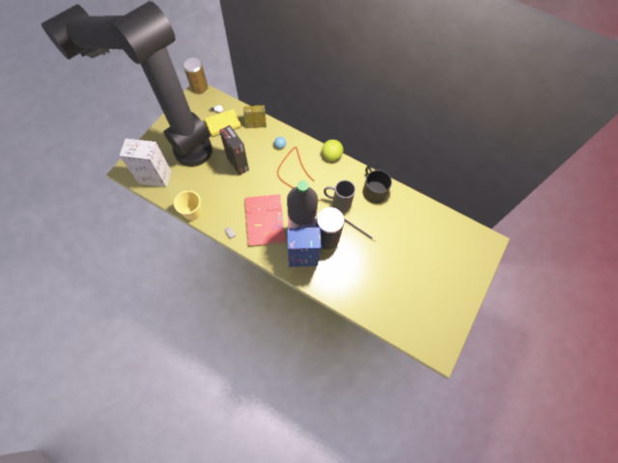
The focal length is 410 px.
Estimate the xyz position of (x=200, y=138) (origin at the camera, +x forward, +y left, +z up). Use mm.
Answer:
(1362, 360, 308)

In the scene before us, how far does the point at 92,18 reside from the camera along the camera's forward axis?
1062 millimetres

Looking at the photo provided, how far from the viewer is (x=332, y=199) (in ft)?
4.62

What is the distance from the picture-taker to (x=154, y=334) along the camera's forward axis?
6.517 feet

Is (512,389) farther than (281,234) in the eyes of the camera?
Yes

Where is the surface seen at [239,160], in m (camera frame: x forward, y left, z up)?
(1.357, 0.228, 0.234)

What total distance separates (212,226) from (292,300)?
0.83m

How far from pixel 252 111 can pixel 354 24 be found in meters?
0.43

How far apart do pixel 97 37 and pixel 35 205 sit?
1554 millimetres

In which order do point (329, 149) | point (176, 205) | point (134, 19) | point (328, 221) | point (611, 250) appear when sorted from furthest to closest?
point (611, 250) > point (329, 149) > point (176, 205) > point (328, 221) > point (134, 19)

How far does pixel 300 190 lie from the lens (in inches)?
42.02

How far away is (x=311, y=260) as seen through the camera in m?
1.26

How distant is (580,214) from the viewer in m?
2.31

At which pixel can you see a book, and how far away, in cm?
(265, 220), 135.5 cm

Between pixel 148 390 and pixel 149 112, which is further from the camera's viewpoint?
pixel 149 112

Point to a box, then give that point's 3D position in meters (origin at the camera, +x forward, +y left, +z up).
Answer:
[303, 246], at (1.159, 0.015, -0.042)

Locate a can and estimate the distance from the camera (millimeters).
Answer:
[195, 75], 1478 millimeters

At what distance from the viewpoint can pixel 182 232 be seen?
2.20 meters

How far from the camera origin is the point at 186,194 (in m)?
1.33

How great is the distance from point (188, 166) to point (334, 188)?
523mm
